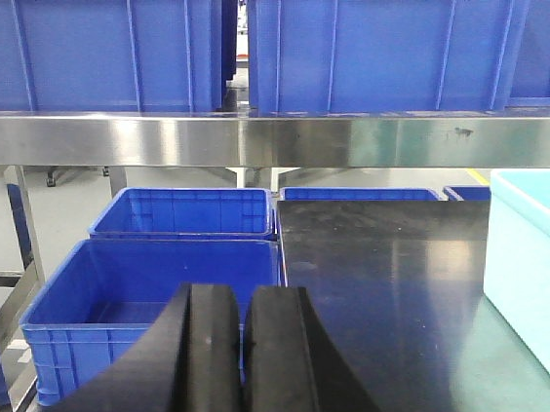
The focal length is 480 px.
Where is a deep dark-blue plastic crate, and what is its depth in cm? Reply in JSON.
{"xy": [326, 56], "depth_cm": 59.1}
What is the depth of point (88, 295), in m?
1.001
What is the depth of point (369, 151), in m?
0.560
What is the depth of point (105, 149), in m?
0.573
